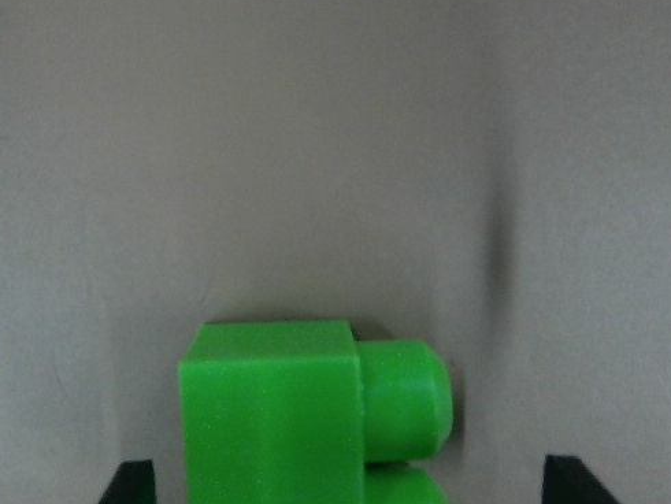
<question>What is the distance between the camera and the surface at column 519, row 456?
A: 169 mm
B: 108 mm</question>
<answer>A: 169 mm</answer>
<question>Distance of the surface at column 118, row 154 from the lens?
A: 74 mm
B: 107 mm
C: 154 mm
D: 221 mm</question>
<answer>C: 154 mm</answer>
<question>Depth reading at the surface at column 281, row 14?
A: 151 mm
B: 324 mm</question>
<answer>A: 151 mm</answer>
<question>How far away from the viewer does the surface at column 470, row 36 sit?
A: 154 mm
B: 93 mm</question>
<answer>A: 154 mm</answer>
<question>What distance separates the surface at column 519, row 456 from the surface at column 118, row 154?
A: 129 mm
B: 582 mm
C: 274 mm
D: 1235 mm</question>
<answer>A: 129 mm</answer>
